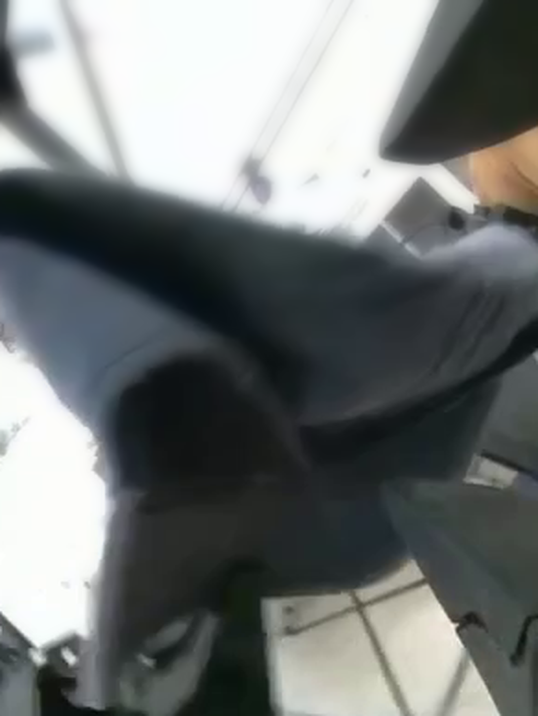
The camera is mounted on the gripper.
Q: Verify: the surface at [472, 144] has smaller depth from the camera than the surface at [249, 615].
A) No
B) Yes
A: B) Yes
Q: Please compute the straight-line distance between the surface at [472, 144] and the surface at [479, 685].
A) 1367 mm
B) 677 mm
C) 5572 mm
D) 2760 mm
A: D) 2760 mm
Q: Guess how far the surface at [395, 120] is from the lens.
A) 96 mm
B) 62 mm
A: A) 96 mm
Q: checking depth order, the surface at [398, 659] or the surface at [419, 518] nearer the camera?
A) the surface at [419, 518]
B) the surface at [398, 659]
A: A) the surface at [419, 518]
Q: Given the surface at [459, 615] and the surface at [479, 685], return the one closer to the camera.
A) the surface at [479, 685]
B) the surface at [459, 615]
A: B) the surface at [459, 615]
